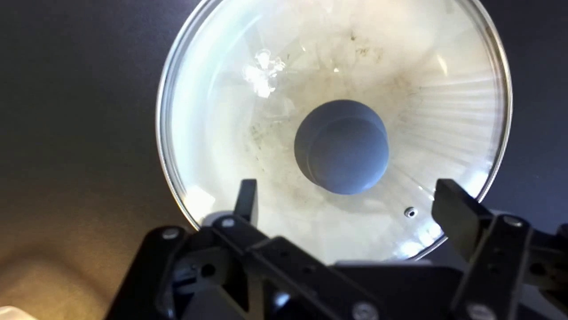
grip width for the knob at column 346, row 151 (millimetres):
61
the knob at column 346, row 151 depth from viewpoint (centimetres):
20.2
